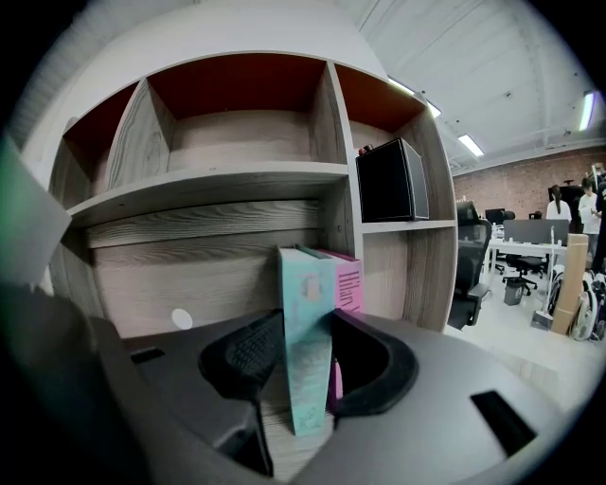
<question>Please report the distance between the lens and point (280, 142). Measure in centimetres.</question>
<answer>25.2</answer>
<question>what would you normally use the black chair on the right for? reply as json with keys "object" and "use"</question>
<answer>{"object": "black chair", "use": "sitting at a desk"}</answer>
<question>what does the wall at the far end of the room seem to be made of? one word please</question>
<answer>brick</answer>
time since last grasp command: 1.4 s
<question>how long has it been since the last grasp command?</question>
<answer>it's been 1.4 seconds since the last grasp command.</answer>
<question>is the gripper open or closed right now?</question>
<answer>it's partly closed, with its jaws around a teal book.</answer>
